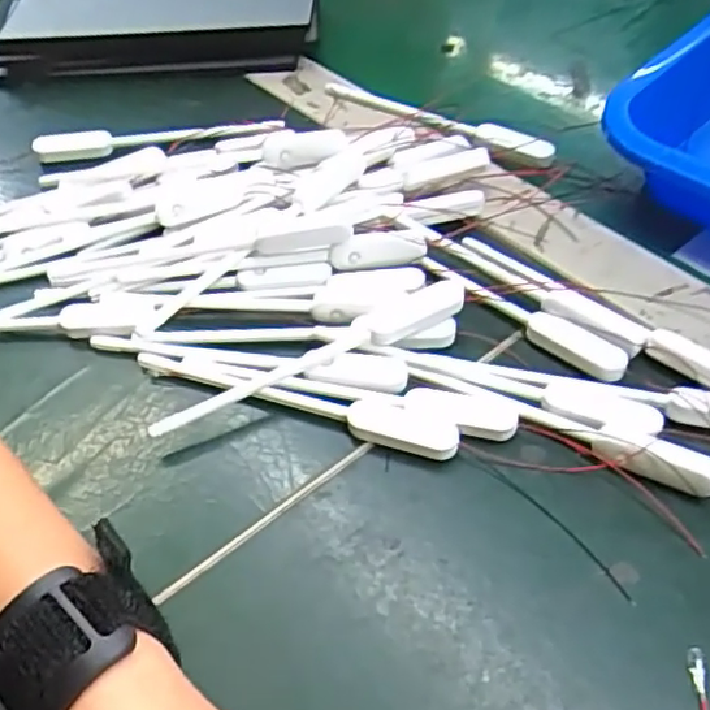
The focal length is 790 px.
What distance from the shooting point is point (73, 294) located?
1.233 ft

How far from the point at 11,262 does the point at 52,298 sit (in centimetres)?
3.7

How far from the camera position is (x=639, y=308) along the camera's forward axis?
365mm

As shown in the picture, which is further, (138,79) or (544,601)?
(138,79)

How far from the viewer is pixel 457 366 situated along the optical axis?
0.34 metres

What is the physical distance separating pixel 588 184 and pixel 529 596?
0.24 meters

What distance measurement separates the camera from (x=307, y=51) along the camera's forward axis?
0.51 m

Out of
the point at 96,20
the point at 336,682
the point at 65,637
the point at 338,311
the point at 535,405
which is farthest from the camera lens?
the point at 96,20

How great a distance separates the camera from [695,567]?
0.929 feet

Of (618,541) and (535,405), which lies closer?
(618,541)

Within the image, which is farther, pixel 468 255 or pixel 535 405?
pixel 468 255

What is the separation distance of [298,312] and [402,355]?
2.20 inches

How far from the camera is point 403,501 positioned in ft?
1.01

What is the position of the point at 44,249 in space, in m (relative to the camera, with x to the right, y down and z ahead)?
(-0.158, -0.054, 0.395)

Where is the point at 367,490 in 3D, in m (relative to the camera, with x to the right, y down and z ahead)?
(0.005, 0.054, 0.309)

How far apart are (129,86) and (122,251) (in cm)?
17.5

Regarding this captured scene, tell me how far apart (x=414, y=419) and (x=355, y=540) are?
5.6 centimetres

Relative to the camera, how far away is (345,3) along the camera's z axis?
0.61 meters

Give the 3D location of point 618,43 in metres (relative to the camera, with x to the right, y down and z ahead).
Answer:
(0.168, -0.199, 0.531)

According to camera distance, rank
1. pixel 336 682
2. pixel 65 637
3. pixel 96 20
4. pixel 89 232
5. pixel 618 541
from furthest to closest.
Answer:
1. pixel 96 20
2. pixel 89 232
3. pixel 618 541
4. pixel 336 682
5. pixel 65 637

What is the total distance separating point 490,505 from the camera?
304 millimetres

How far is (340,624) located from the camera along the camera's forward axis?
0.899 ft

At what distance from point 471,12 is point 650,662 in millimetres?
484
